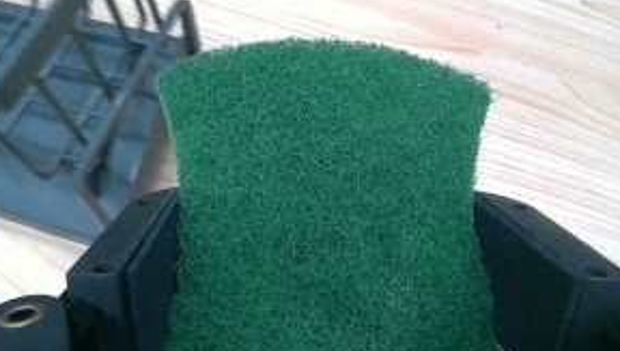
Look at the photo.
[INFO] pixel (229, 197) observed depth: 8.2 centimeters.
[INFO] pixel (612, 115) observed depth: 23.4 centimeters.
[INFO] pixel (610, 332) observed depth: 6.5 centimeters.
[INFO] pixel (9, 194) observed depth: 19.2 centimeters.
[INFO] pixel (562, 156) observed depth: 22.2 centimeters.
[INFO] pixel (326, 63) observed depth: 9.0 centimeters.
